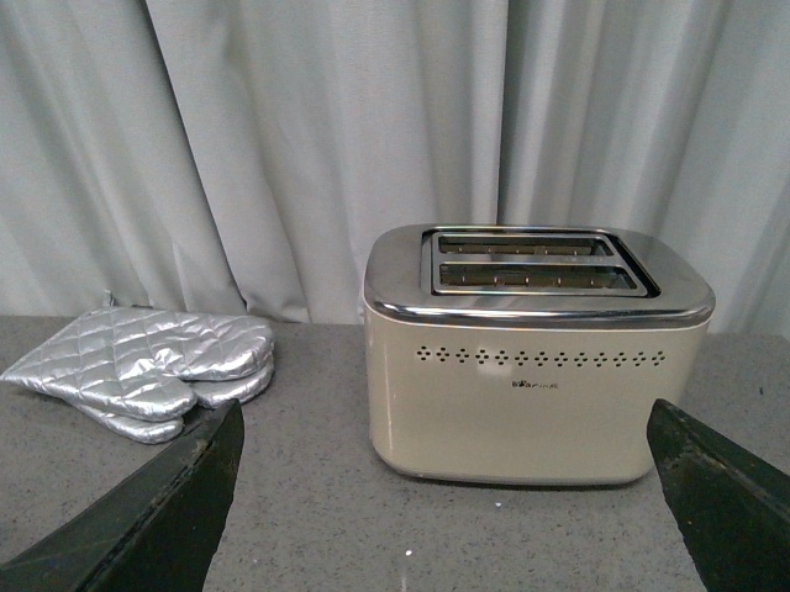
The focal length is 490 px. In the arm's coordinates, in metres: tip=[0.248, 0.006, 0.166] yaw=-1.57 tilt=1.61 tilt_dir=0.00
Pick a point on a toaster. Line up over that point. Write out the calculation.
Toaster: pixel (525, 348)
Where the gripper would land: below the picture
Offset right in the picture ≈ 0.075 m
Offset up in the picture ≈ 0.200 m
Picture right, in the arm's axes = (cos(yaw), sin(yaw)) = (cos(-1.57), sin(-1.57)) = (0.001, -1.000)
Picture up, in the arm's axes = (-sin(yaw), cos(yaw)) = (1.000, 0.001)
Move = offset right * picture right + offset up * picture up = 0.075 * (0.001, -1.000) + 0.200 * (1.000, 0.001) = (0.200, -0.075) m
Goal = tip + move = (0.248, 0.006) + (0.200, -0.075) = (0.448, -0.069) m
Distance to move = sqrt(0.200^2 + (-0.075)^2) = 0.214 m
Lined up before the move (within 0.02 m)? 0.214 >= 0.02, so no
